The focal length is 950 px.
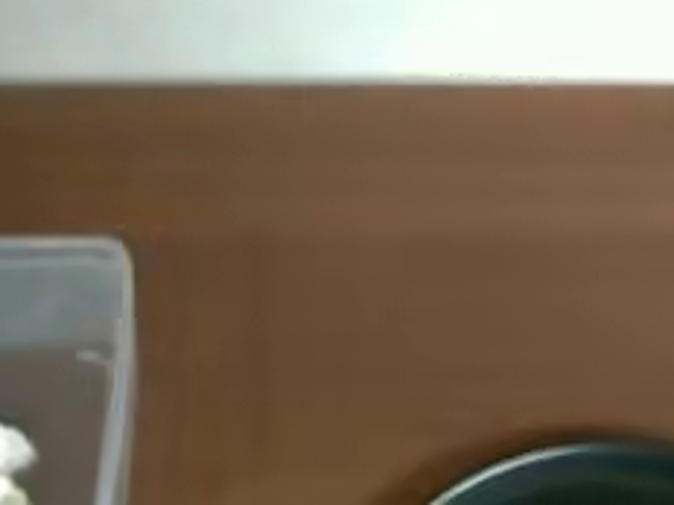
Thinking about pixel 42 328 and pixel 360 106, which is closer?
pixel 42 328

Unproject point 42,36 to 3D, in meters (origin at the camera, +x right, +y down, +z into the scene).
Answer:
(-0.220, -0.163, 0.718)

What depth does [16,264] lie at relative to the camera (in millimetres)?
564

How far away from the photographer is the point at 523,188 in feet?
2.29

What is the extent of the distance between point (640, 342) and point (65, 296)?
0.37 metres

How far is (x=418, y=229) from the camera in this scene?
2.225ft

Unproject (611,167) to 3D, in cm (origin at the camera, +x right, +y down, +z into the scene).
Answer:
(21.1, -6.5, 71.1)

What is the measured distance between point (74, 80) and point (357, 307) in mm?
304

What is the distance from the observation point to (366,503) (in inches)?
22.19

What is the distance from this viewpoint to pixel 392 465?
22.74 inches

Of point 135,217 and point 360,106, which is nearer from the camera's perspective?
point 135,217

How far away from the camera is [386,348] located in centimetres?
62.2

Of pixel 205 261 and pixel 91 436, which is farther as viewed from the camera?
pixel 205 261

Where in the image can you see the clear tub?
[68, 290]

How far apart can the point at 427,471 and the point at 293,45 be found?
1.113ft

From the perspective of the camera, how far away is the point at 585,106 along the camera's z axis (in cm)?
74.8

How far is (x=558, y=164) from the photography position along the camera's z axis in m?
0.71

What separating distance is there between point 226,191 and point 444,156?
0.17 m
